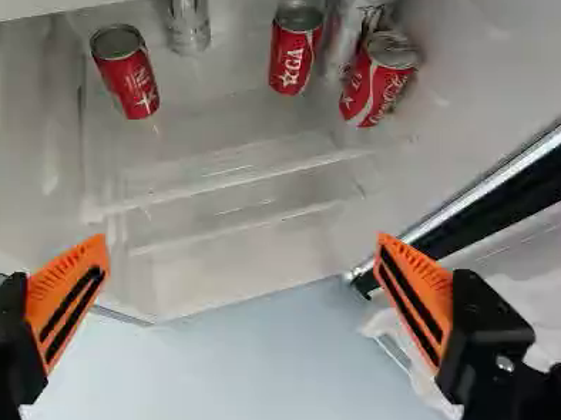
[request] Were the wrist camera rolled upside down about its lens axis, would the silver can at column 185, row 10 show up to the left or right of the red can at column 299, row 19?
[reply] right
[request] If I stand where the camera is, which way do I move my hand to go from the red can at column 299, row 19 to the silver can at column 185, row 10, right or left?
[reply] left
